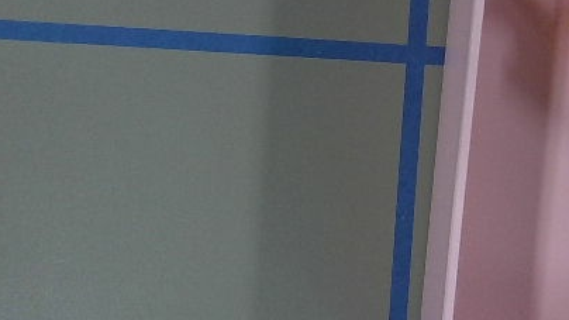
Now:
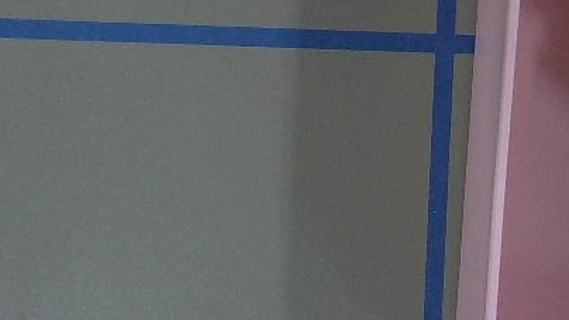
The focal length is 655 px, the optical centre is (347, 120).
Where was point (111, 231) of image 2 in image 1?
[84, 231]
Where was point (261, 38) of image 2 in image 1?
[235, 44]
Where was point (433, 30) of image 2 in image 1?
[404, 41]
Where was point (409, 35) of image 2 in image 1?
[381, 46]
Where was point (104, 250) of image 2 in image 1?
[76, 249]
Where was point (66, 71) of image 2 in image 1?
[41, 71]
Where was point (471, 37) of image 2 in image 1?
[441, 49]
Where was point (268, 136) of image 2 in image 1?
[240, 140]
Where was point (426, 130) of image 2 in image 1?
[395, 138]
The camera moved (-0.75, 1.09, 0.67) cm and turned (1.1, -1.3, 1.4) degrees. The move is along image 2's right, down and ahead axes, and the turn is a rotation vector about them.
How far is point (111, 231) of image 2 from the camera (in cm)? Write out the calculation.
In image 1: (84, 231)
Lens distortion: small
With the camera's turn undone = (84, 231) rotated by (-1.1, 1.3, -1.4) degrees = (103, 249)
Parallax in y = 249 - 231 = 18 px
Pixels from centre = 249 - 120 = 129 px
Depth = (focal length * move down - pixels from centre * move ahead) / parallax = (655 * 1.09 - 129 * 0.67) / 18 = (713.95 - 86.43) / 18 = 627.52 / 18 = 34.9 cm
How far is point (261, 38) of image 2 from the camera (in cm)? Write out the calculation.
In image 1: (235, 44)
Lens distortion: small
With the camera's turn undone = (235, 44) rotated by (-1.1, 1.3, -1.4) degrees = (249, 60)
Parallax in y = 60 - 38 = 22 px
Pixels from centre = 60 - 120 = -60 px
Depth = (focal length * move down - pixels from centre * move ahead) / parallax = (655 * 1.09 - (-60) * 0.67) / 22 = (713.95 - (-40.2)) / 22 = 754.15 / 22 = 34.3 cm
